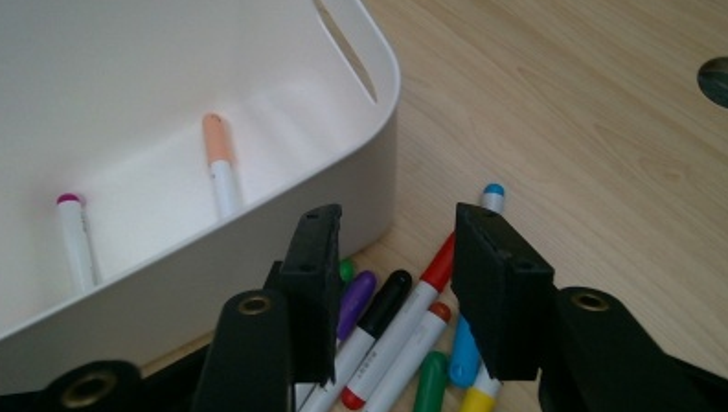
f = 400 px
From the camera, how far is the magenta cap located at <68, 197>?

The distance from the camera to the magenta cap located at <68, 197> is 0.300m.

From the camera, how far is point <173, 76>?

The distance from the camera to point <173, 76> is 0.290m.

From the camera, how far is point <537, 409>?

The distance from the camera to point <537, 409> is 0.238m.

